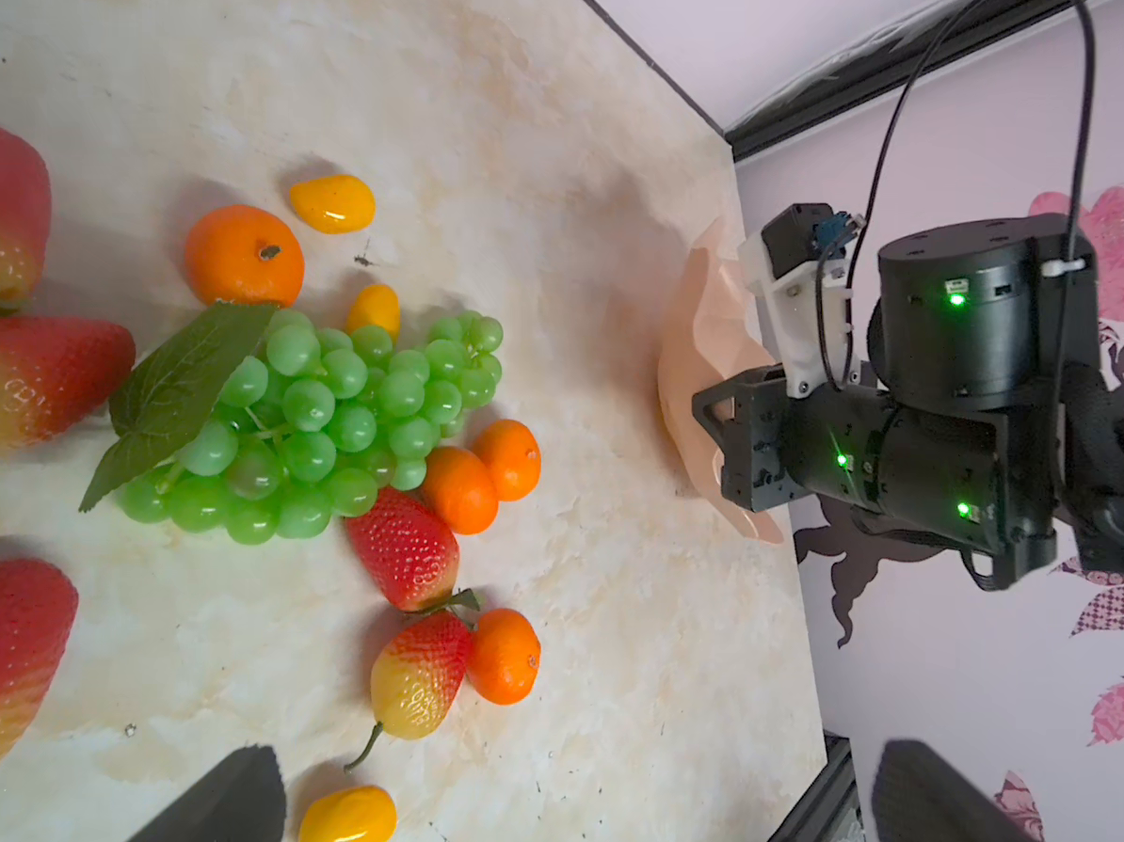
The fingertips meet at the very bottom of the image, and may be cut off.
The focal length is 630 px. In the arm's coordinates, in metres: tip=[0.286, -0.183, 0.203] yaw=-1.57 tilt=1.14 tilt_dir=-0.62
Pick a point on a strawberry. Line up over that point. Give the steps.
Strawberry: at (416, 675)
Going straight down, the gripper lands at: (115, 734)
Gap right in the picture ≈ 0.096 m
Gap up in the picture ≈ 0.016 m
Picture right, in the arm's axes = (cos(yaw), sin(yaw)) = (cos(-1.57), sin(-1.57)) = (0.001, -1.000)
Picture up, in the arm's axes = (-sin(yaw), cos(yaw)) = (1.000, 0.001)
Move = gap right · picture right + gap up · picture up = 0.096 · (0.001, -1.000) + 0.016 · (1.000, 0.001) = (0.016, -0.096) m
Goal = tip + move = (0.286, -0.183) + (0.016, -0.096) = (0.302, -0.279) m
Length of the move = √(0.016² + (-0.096)²) = 0.097 m
Lined up before the move (within 0.02 m)? 0.097 ≥ 0.02, so no
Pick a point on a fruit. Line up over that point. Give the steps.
Fruit: at (247, 264)
Going straight down, the gripper lands at: (115, 734)
Gap right in the picture ≈ 0.000 m
Gap up in the picture ≈ 0.152 m
Picture right, in the arm's axes = (cos(yaw), sin(yaw)) = (cos(-1.57), sin(-1.57)) = (0.001, -1.000)
Picture up, in the arm's axes = (-sin(yaw), cos(yaw)) = (1.000, 0.001)
Move = gap right · picture right + gap up · picture up = 0.000 · (0.001, -1.000) + 0.152 · (1.000, 0.001) = (0.152, 0.000) m
Goal = tip + move = (0.286, -0.183) + (0.152, 0.000) = (0.438, -0.183) m
Length of the move = √(0.152² + 0.000²) = 0.152 m
Lined up before the move (within 0.02 m)? 0.152 ≥ 0.02, so no
